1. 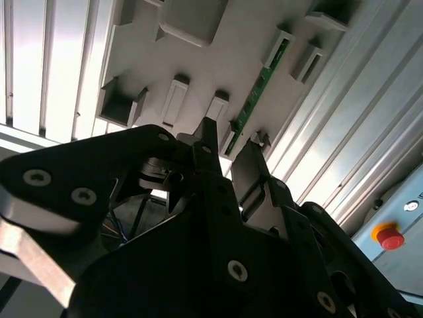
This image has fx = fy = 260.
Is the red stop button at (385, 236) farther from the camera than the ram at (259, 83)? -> Yep.
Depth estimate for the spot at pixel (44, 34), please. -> That's 26.9 centimeters.
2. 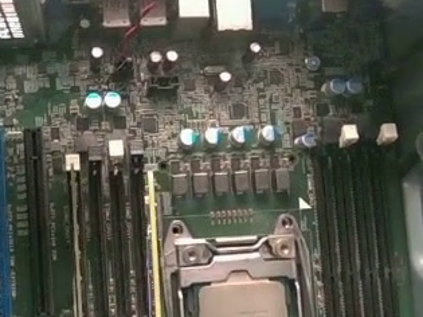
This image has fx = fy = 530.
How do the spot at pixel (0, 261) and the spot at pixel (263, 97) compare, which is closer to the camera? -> It looks like the spot at pixel (0, 261) is nearer.
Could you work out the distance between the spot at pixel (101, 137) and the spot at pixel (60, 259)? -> 6.4 centimeters or so.
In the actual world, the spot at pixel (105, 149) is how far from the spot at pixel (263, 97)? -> Estimated: 8.7 centimeters.
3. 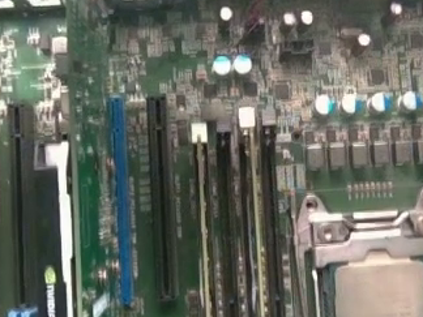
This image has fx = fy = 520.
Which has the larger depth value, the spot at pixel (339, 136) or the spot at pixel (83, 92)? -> The spot at pixel (339, 136) is more distant.
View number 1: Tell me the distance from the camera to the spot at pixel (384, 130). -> It's about 31.5 centimeters away.
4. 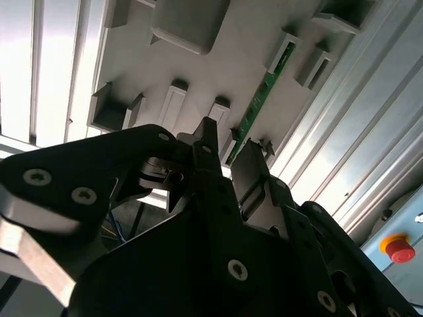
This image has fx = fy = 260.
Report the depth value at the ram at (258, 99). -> Looks like 26.0 centimeters.
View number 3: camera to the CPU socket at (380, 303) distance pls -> Roughly 22.8 centimeters from the viewpoint.
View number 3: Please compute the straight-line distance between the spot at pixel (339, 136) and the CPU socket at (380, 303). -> 7.8 centimeters
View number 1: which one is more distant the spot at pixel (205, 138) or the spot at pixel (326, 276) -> The more distant is the spot at pixel (205, 138).
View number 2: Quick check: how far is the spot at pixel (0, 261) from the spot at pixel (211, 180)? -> About 11.0 centimeters.
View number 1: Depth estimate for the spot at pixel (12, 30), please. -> Depth: 26.9 centimeters.
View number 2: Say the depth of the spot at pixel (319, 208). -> Looks like 28.2 centimeters.
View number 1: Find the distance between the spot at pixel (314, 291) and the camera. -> Roughly 6.9 centimeters from the viewpoint.
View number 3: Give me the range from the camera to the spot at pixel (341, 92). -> 24.0 centimeters, roughly.
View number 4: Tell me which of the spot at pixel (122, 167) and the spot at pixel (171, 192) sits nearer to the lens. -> The spot at pixel (122, 167) is the nearer one.
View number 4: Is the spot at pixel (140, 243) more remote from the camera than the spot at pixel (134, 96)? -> Nope.
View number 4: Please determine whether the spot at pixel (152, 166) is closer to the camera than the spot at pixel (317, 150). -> Yep.
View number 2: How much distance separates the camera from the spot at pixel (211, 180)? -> Around 27.0 centimeters.
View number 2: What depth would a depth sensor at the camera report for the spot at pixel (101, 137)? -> 26.2 centimeters, roughly.
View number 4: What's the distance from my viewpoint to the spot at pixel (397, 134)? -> Estimated at 29.5 centimeters.
